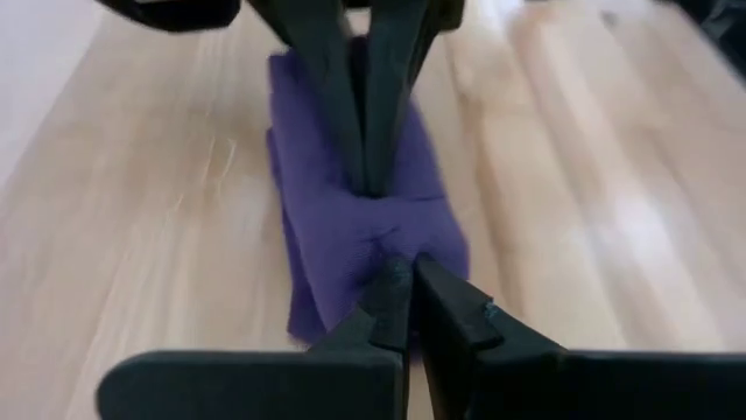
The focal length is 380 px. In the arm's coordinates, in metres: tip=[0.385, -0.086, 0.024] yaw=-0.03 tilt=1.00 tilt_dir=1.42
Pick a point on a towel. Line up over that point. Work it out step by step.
Towel: pixel (349, 210)
Where the gripper would land: (387, 320)
Offset right in the image ≈ -0.020 m
Offset up in the image ≈ 0.017 m
Image right, in the arm's axes = (cos(yaw), sin(yaw)) = (cos(-0.03), sin(-0.03)) = (1.000, -0.030)
Image up, in the arm's axes = (-sin(yaw), cos(yaw)) = (0.030, 1.000)
Move = offset right × image right + offset up × image up = -0.020 × (1.000, -0.030) + 0.017 × (0.030, 1.000) = (-0.019, 0.018) m
New position = tip + move = (0.385, -0.086) + (-0.019, 0.018) = (0.366, -0.068) m
Distance to move = √((-0.019)² + 0.018²) = 0.026 m
Lined up to begin with (within 0.02 m)? 0.026 ≥ 0.02, so no
